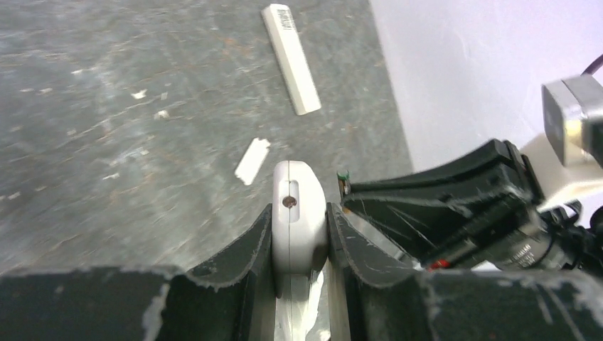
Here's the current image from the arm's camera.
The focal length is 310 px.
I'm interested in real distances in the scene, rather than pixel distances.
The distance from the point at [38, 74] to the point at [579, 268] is 0.409 m.
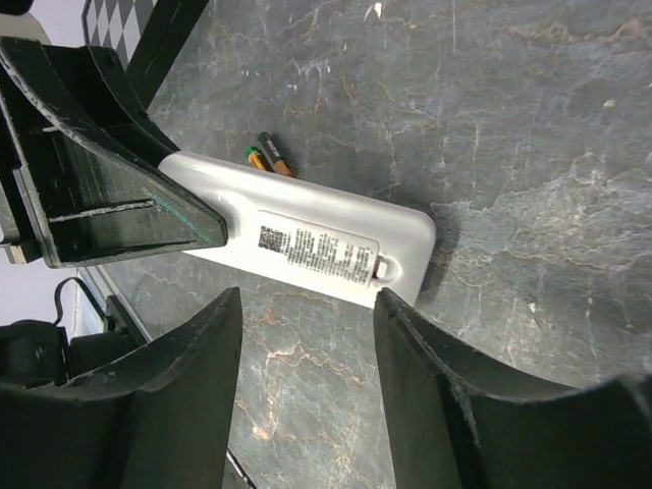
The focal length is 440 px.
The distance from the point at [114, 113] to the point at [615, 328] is 0.235 m.
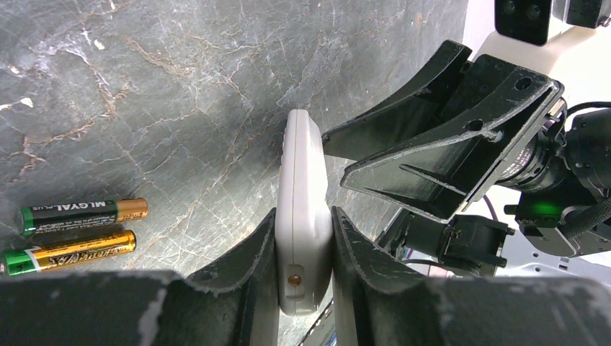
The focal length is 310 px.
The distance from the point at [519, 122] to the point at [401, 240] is 0.344 m.
